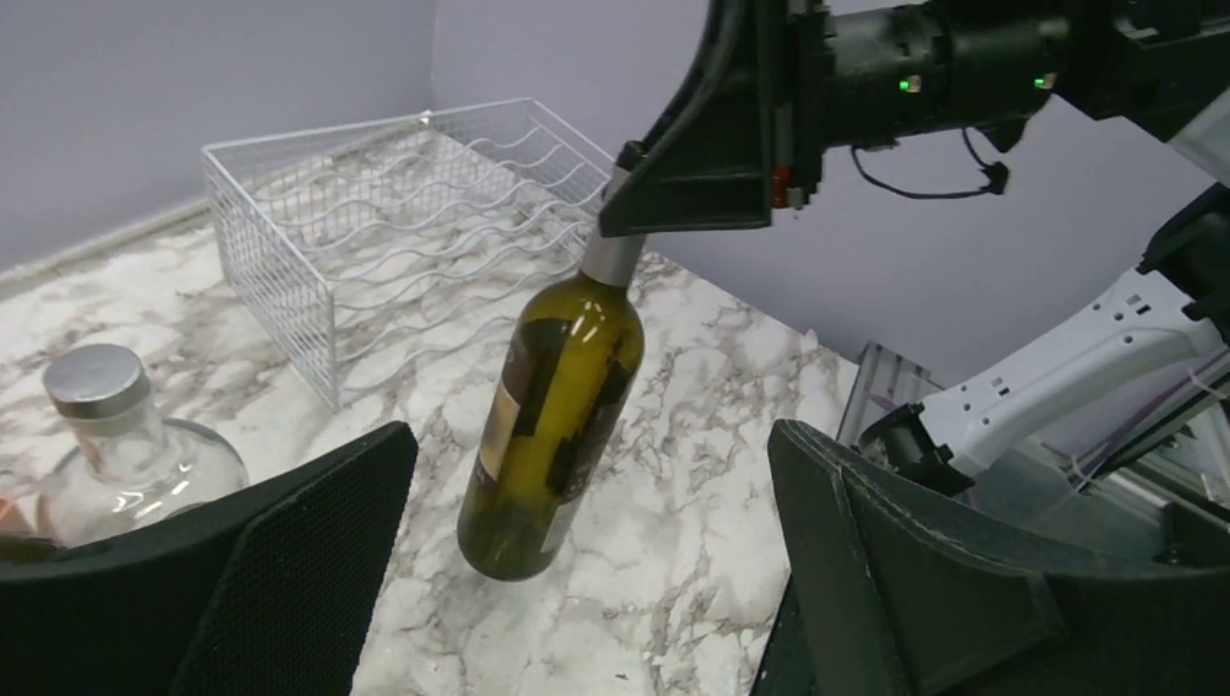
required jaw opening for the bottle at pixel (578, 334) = 3 inches
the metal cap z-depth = 10 inches
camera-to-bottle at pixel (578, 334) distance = 13 inches
